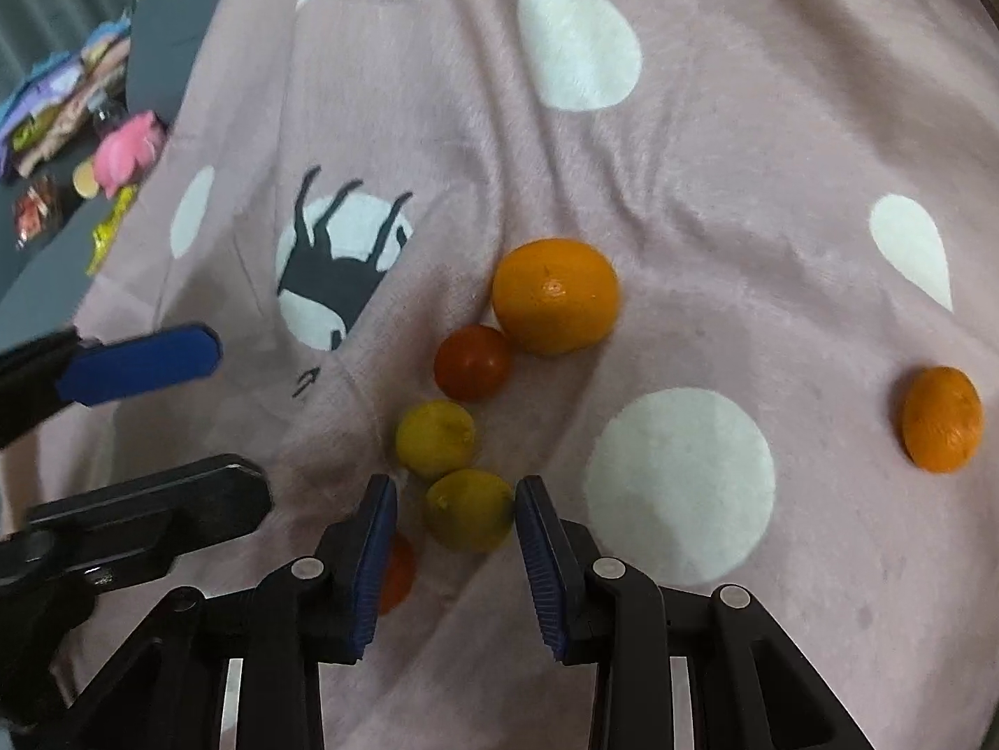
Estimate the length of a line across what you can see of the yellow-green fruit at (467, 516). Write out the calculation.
True size ≈ 2.4 cm
Edges: (465, 550), (472, 469)
Size in the image = √((472 - 465)² + (550 - 469)²) = 81 px
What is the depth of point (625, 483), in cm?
12.8
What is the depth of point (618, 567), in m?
0.07
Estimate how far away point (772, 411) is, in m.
0.12
